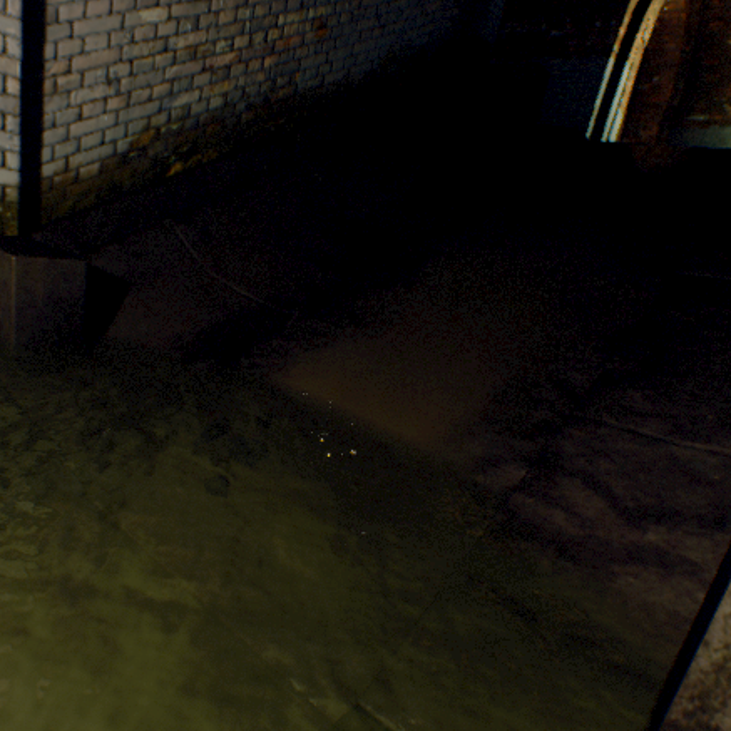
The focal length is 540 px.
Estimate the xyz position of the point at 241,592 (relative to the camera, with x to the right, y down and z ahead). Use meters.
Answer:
(-0.43, 0.79, 1.79)

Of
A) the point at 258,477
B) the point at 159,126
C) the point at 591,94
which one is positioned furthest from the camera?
the point at 591,94

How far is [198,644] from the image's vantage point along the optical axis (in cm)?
159

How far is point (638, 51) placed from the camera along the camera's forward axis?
10128mm

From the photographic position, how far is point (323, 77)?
4769mm

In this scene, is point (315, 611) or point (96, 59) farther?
point (96, 59)

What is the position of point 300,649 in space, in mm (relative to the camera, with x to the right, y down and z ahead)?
(-209, 891, 1622)

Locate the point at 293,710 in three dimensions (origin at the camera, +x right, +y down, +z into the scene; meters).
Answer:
(-0.21, 0.98, 1.46)

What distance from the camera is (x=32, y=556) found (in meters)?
1.79

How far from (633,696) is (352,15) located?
5.26 m

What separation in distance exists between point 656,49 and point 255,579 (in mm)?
15130

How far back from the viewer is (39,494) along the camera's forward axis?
2075mm

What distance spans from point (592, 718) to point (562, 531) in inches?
22.5

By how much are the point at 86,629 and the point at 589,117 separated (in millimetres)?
11106

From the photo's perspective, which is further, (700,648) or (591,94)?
(591,94)

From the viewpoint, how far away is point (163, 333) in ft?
9.89

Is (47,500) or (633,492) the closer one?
(633,492)

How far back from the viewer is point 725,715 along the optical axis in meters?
0.88

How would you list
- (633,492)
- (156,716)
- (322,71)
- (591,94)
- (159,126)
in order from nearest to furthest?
(156,716) → (633,492) → (159,126) → (322,71) → (591,94)

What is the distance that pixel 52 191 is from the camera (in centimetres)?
325

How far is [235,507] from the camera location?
2.11 meters

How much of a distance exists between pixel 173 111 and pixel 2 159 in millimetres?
1301

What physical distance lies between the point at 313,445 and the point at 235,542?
569 mm
